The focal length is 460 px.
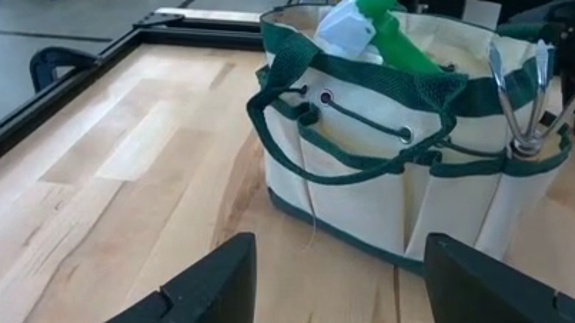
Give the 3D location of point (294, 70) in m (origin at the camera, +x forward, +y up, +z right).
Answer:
(0.279, 0.054, 0.005)

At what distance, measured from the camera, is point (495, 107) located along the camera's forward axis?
0.742 ft

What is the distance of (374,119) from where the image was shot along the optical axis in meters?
0.259

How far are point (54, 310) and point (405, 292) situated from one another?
0.229m

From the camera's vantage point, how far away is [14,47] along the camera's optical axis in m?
2.995

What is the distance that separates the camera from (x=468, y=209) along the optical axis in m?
0.267

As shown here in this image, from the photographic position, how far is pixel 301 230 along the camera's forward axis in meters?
0.360

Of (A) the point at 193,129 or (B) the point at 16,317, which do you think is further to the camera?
(A) the point at 193,129

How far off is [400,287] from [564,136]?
0.140m

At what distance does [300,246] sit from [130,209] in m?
0.143

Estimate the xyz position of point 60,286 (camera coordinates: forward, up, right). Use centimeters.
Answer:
(31.0, -8.4, -15.2)

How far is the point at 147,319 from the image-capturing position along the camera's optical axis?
2.56 inches

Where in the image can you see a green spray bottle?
[390, 32]

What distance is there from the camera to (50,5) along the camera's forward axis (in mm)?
3671

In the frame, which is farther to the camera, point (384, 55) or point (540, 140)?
point (384, 55)

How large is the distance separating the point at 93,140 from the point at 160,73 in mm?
167

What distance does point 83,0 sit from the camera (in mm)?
3785

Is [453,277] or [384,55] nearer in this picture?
[453,277]
